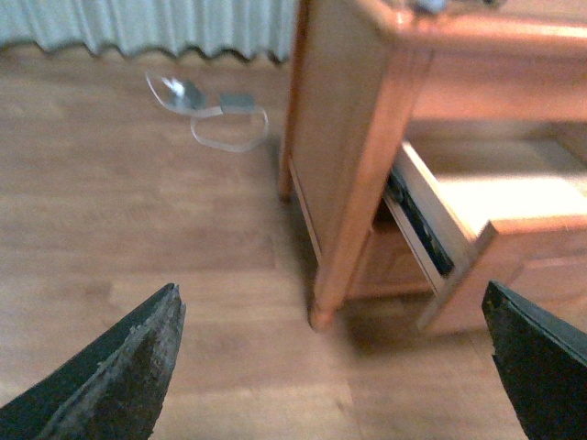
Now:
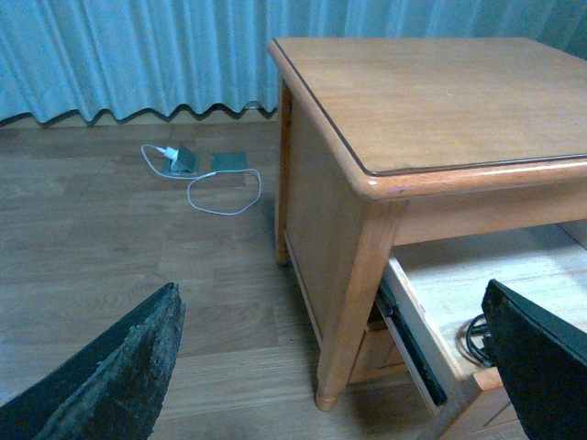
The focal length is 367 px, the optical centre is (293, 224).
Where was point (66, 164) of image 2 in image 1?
[68, 91]
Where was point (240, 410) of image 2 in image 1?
[233, 324]
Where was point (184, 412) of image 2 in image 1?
hidden
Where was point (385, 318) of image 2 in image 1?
[393, 208]
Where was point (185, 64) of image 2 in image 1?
out of view
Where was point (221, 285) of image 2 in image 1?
[221, 212]
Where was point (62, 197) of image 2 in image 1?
[63, 120]
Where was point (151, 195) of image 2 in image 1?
[155, 126]
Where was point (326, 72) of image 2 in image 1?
out of view
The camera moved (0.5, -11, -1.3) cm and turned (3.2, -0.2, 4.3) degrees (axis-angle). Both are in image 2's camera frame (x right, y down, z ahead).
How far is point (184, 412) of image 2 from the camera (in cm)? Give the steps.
In image 1: hidden, so can't triangulate
Depth by eye ~ 63.5 cm
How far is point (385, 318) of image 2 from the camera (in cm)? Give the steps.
In image 1: (393, 208)
Lens distortion: small
Corrected for the turn = (393, 208) rotated by (-3.2, 0.2, -4.3) degrees = (394, 221)
Parallax in y = 221 - 318 = -97 px
Pixels from centre = 221 - 224 = -3 px
Depth = (focal length * move down - pixels from centre * move ahead) / parallax = (367 * (-11) - (-3) * (-1.3)) / (-97) = (-4037 - 3.9) / (-97) = -4040.9 / (-97) = 41.7 cm
